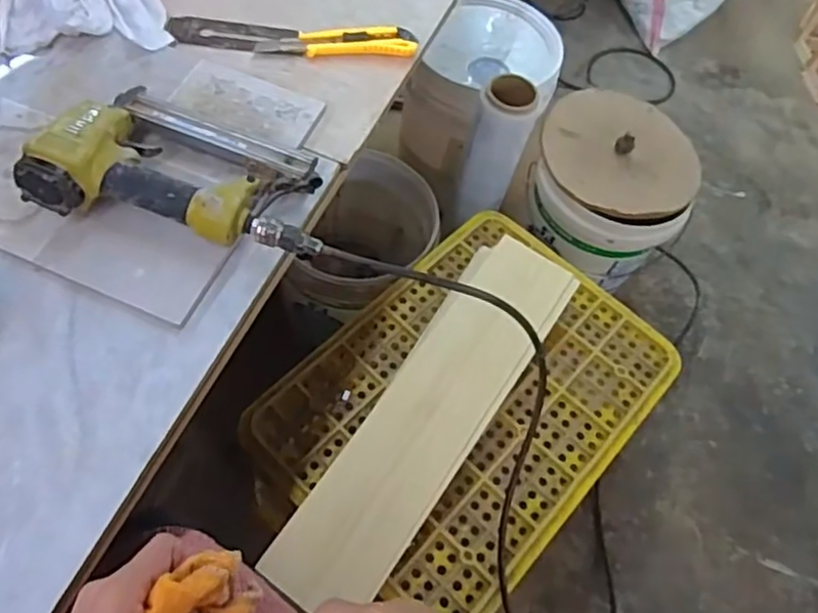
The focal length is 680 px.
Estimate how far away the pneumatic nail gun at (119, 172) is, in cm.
63.7
